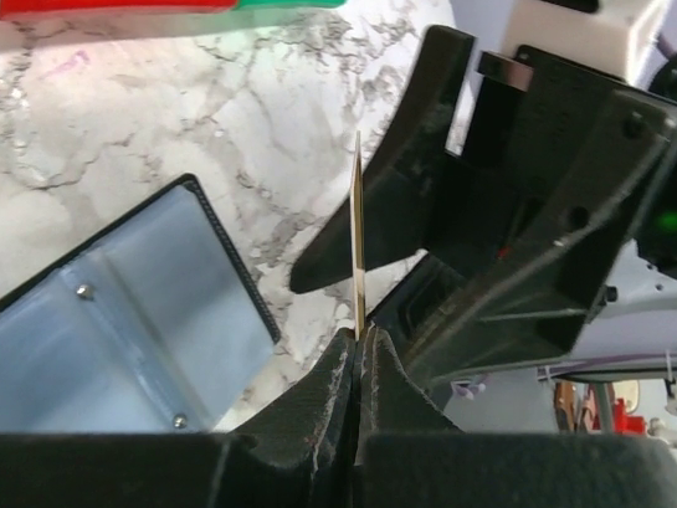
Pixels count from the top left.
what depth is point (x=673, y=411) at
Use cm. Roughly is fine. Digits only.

126

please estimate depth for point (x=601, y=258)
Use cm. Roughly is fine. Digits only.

18

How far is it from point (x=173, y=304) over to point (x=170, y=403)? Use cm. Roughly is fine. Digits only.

4

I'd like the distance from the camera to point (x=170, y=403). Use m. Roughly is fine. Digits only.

0.24

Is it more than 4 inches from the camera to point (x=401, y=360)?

yes

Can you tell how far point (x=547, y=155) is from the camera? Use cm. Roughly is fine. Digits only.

20

